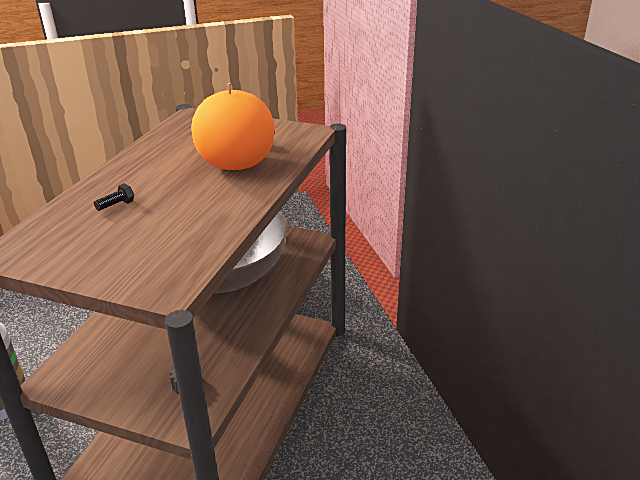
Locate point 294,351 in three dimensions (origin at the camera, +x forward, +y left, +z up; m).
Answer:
(0.829, 0.033, -0.144)

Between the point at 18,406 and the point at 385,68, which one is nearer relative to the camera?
the point at 18,406

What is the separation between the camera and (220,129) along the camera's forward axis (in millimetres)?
582

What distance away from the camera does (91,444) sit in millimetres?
710

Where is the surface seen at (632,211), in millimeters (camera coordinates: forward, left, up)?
(711, -346, 32)

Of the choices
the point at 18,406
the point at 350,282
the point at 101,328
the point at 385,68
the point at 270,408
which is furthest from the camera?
the point at 385,68

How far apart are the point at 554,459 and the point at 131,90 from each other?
2.930 ft

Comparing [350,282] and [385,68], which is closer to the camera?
[350,282]

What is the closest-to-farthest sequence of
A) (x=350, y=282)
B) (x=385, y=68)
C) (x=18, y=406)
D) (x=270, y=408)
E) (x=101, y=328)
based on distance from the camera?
(x=18, y=406), (x=101, y=328), (x=270, y=408), (x=350, y=282), (x=385, y=68)

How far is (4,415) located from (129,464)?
186 mm

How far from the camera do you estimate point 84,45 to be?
1022 mm

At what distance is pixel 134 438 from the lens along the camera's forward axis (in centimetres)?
54.9

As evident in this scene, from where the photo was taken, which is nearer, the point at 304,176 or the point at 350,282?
the point at 304,176

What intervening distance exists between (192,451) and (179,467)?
193 mm

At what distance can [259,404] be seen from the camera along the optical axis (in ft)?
2.476

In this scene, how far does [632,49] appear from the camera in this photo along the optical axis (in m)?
3.136

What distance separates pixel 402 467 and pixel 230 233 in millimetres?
340

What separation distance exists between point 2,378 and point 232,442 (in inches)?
10.08

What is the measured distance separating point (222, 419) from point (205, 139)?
251 mm

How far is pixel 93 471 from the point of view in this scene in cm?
68.1

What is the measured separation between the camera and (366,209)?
2.155 meters

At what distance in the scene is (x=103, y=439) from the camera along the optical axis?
71.6 centimetres

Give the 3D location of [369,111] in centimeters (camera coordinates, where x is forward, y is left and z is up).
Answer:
(196.1, -15.1, 39.2)
